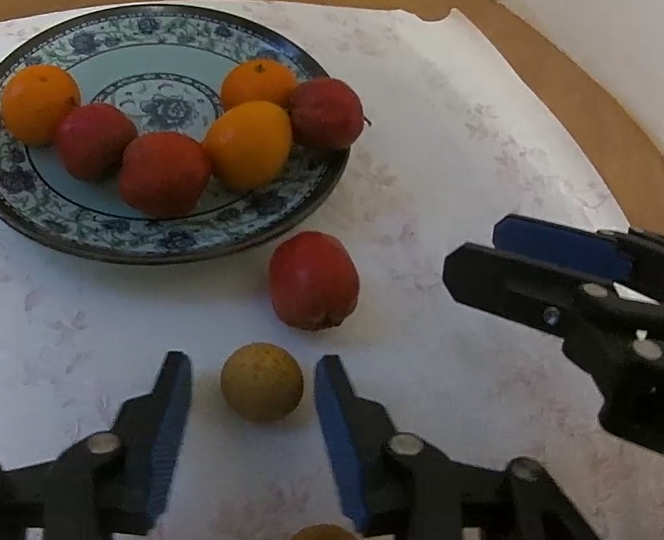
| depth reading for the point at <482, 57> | 32.4 cm |
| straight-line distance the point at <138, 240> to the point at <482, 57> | 33.6 cm |
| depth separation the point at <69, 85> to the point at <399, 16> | 19.7 cm |
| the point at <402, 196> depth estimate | 20.1 cm |
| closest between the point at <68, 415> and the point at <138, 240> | the point at <68, 415> |
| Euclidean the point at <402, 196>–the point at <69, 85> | 15.8 cm |
